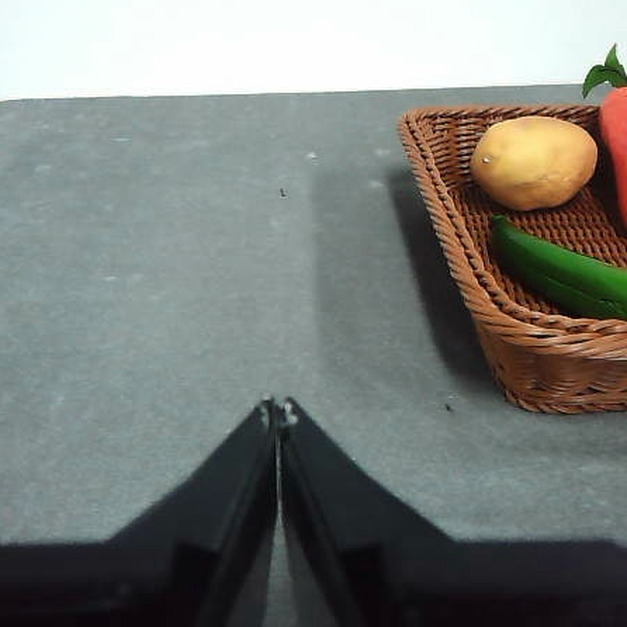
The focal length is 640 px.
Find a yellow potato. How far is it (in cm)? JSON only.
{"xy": [530, 162], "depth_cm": 40.4}
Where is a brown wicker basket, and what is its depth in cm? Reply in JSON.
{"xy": [553, 360], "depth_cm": 25.1}
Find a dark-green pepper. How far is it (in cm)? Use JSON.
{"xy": [591, 288], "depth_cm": 32.1}
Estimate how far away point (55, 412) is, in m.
0.300
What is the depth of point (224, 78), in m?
0.720
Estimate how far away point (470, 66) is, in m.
0.724
